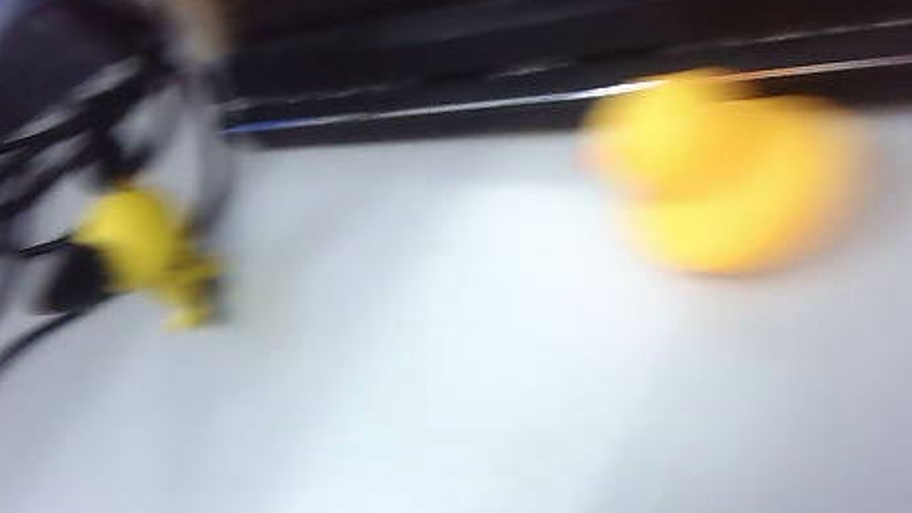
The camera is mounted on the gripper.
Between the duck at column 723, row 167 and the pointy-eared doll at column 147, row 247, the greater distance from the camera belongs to the pointy-eared doll.
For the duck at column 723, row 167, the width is 0.069 m.
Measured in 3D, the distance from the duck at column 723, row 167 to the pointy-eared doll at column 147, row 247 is 0.175 m.
